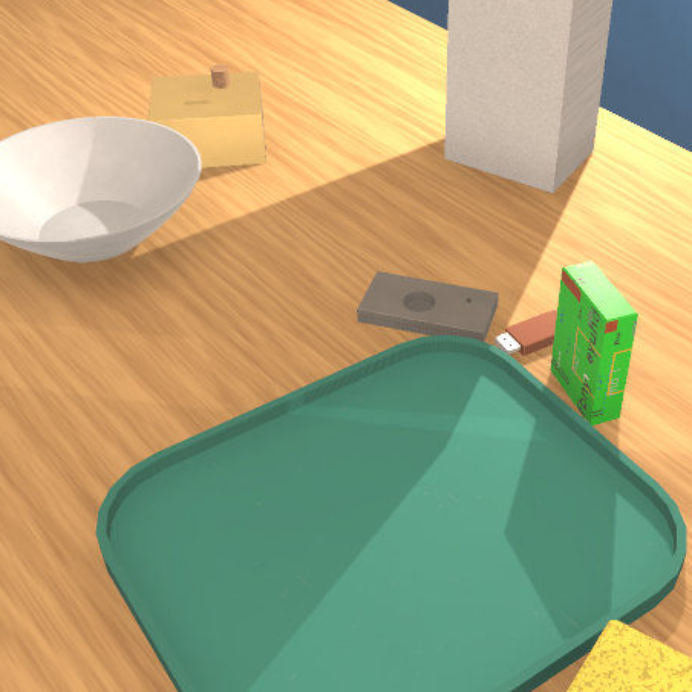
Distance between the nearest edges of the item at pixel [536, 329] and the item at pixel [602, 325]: 0.017m
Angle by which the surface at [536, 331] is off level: 1 degree
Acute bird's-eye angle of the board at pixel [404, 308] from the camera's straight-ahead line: 69 degrees
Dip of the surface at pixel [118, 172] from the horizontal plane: 44 degrees
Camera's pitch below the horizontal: 41 degrees
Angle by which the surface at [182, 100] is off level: 1 degree
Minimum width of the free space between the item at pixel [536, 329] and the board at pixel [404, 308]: 0.006m
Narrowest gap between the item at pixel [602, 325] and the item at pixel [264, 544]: 0.007m
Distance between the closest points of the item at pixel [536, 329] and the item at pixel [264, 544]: 0.007m
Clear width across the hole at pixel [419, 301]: 0.020m
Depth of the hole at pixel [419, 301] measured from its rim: 0.006m
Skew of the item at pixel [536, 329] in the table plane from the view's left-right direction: 27 degrees
